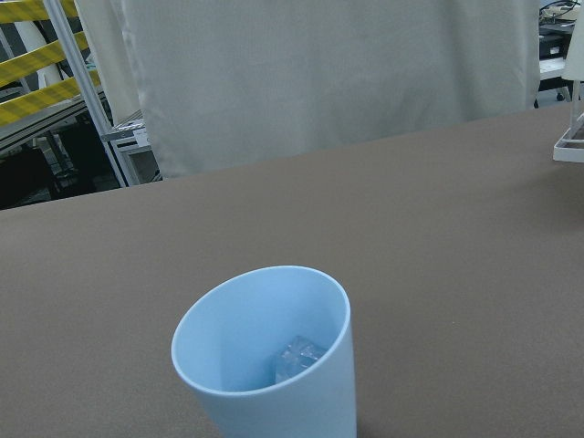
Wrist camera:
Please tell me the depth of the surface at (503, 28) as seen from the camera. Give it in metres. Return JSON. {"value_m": 0.988}
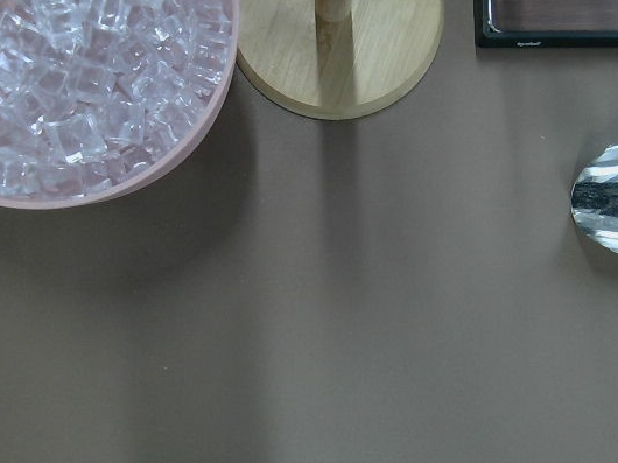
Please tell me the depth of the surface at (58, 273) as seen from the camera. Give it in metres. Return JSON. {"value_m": 0.366}
